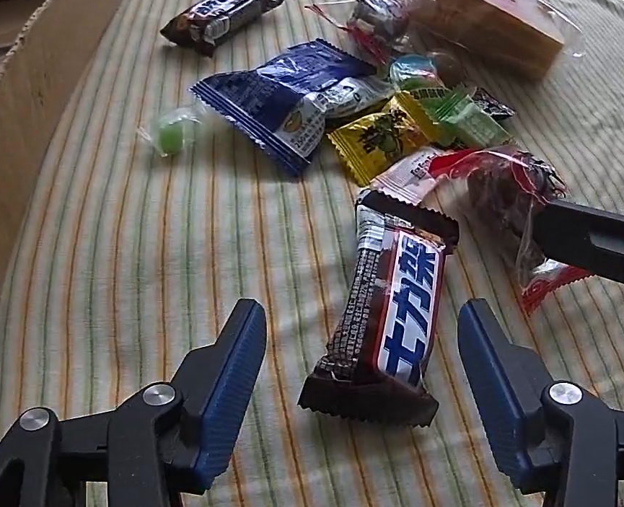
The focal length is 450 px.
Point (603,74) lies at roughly 26.5 cm from the camera.
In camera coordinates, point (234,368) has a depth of 9.5 cm.
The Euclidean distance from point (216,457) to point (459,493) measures 8.2 cm.
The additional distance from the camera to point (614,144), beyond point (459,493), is 9.9 cm.
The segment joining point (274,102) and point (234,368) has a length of 12.2 cm.
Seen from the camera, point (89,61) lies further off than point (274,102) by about 3.3 cm.
